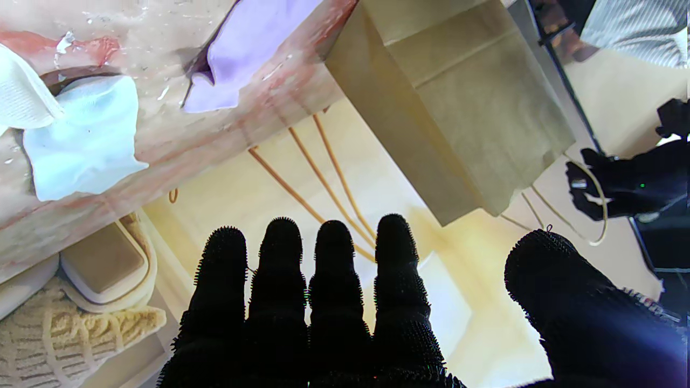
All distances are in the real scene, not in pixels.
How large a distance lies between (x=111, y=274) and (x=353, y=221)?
0.46 meters

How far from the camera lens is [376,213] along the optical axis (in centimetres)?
69.9

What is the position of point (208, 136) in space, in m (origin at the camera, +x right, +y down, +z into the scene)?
(-0.168, -0.078, 0.375)

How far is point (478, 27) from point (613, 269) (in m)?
1.06

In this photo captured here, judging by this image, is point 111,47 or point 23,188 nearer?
point 111,47

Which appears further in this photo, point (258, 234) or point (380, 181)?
point (380, 181)

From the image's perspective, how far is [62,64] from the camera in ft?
0.54

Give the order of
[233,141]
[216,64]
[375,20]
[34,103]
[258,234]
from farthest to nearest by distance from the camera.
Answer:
[258,234], [233,141], [375,20], [216,64], [34,103]

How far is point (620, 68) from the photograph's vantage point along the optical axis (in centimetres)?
171.1

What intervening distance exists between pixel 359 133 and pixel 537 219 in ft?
2.05

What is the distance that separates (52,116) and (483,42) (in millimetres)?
408

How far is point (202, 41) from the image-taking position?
0.22 meters

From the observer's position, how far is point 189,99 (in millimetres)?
269

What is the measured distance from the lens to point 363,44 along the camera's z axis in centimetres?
32.5

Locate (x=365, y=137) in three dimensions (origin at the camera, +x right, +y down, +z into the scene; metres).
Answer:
(0.060, -0.146, 0.718)

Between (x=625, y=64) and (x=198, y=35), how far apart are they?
2.41 meters

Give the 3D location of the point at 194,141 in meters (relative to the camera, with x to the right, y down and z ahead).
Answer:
(-0.181, -0.070, 0.367)

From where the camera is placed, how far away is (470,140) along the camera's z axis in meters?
0.32

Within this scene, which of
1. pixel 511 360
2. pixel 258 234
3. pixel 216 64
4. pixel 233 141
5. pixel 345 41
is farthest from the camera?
pixel 511 360

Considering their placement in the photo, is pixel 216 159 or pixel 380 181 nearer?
pixel 216 159

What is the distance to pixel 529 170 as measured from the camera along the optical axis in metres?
0.34

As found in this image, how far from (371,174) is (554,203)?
64.5cm

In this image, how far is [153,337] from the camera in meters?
0.46
